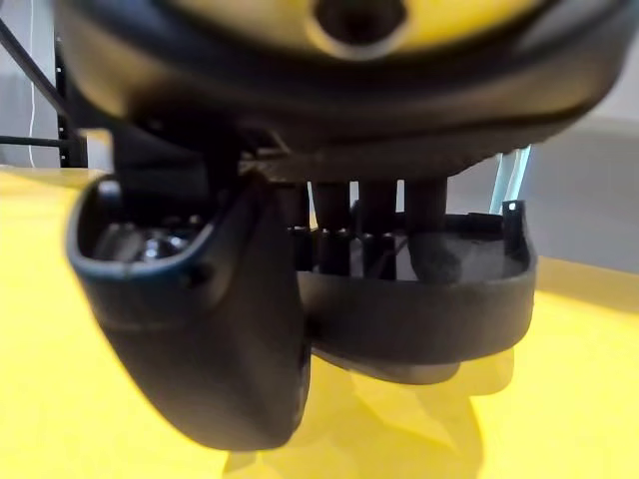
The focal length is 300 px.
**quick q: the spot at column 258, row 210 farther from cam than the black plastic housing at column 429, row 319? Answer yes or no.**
no

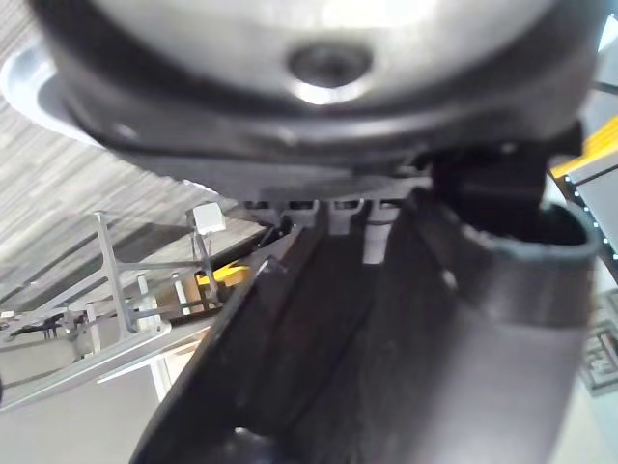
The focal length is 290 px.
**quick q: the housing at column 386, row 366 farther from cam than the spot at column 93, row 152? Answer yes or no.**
no

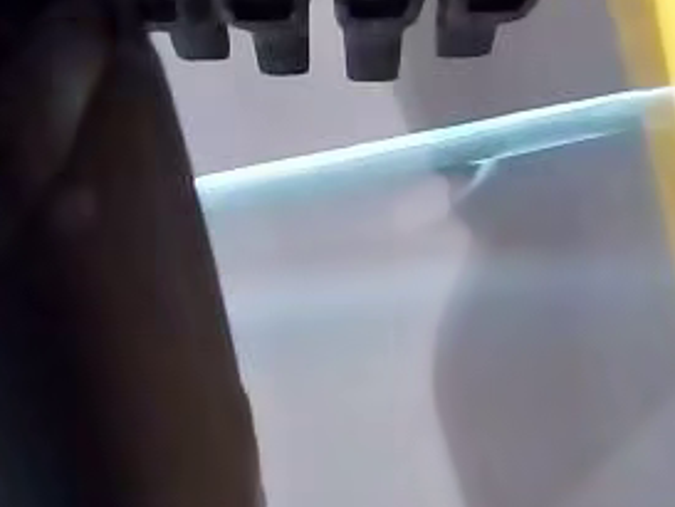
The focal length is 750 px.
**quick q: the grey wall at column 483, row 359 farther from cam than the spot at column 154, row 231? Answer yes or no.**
yes

